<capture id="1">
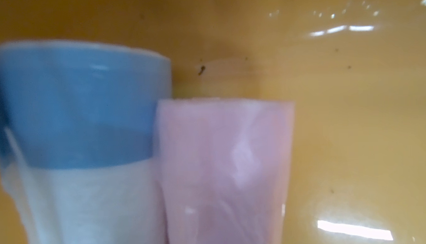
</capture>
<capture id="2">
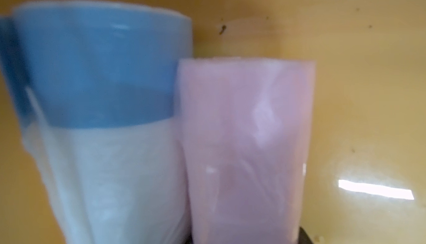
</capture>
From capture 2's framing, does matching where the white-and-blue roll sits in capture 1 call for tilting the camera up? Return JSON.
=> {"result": "yes"}
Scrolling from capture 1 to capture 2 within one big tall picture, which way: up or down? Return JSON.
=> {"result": "down"}
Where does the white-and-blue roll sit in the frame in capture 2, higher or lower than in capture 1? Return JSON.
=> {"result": "higher"}
